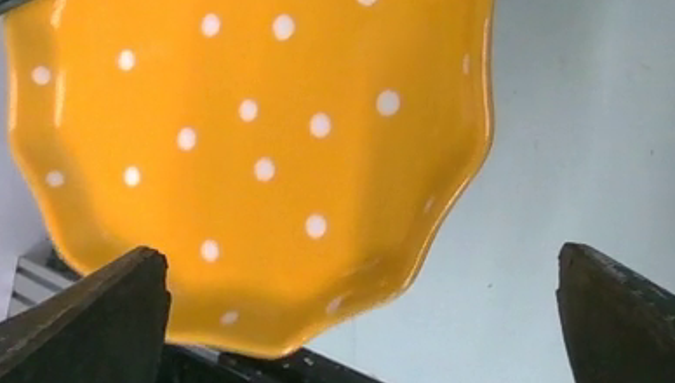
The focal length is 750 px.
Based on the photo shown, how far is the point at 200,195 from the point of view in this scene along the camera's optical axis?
0.271m

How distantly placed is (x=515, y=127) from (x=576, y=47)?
0.064 m

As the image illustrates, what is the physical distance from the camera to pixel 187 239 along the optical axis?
27.6 cm

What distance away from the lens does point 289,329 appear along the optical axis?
248 mm

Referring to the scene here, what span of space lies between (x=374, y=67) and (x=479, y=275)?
0.294m

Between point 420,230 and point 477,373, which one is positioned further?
point 477,373

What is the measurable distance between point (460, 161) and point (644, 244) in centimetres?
26.1

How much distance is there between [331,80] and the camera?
0.243 meters

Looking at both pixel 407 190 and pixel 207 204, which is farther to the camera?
pixel 207 204

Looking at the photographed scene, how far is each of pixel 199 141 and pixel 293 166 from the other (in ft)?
0.130

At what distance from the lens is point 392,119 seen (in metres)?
0.233

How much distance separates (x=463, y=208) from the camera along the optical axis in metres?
0.512

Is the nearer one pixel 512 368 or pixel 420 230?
pixel 420 230

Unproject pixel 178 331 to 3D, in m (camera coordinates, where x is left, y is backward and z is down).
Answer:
(0.055, -0.261, 0.048)

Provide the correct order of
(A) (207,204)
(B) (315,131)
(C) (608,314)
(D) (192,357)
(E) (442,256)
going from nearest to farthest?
(C) (608,314)
(B) (315,131)
(A) (207,204)
(E) (442,256)
(D) (192,357)

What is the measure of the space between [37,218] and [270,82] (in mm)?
738

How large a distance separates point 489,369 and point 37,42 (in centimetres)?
34.1

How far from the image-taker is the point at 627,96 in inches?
17.51

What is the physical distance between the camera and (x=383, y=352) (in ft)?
1.787

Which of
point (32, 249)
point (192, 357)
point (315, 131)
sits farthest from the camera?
point (32, 249)

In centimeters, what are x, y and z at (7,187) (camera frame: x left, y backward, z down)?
(38.0, -87.5, -0.5)

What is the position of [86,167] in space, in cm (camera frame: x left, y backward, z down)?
(9.7, -29.3, -0.9)

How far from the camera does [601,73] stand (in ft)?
1.499
